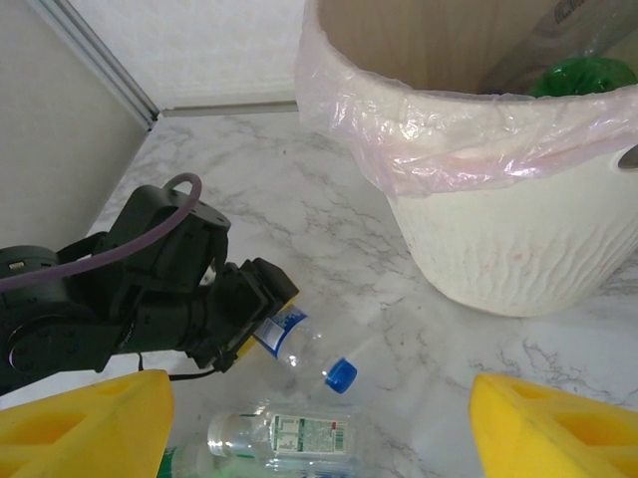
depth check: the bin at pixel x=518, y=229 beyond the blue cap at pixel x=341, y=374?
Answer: No
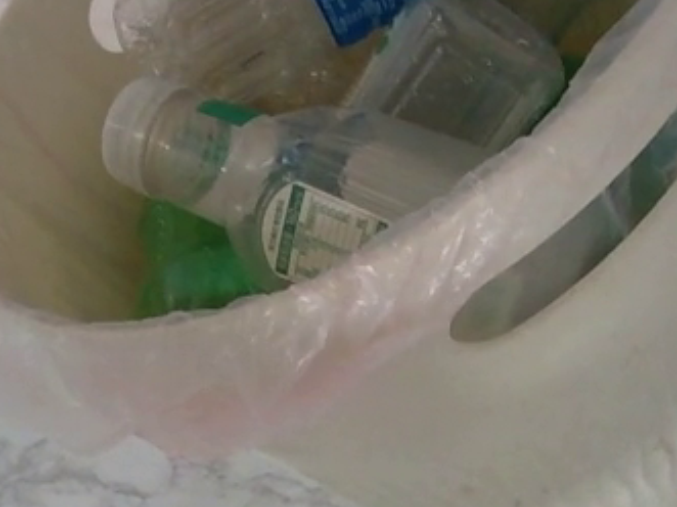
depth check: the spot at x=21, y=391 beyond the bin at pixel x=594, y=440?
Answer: No
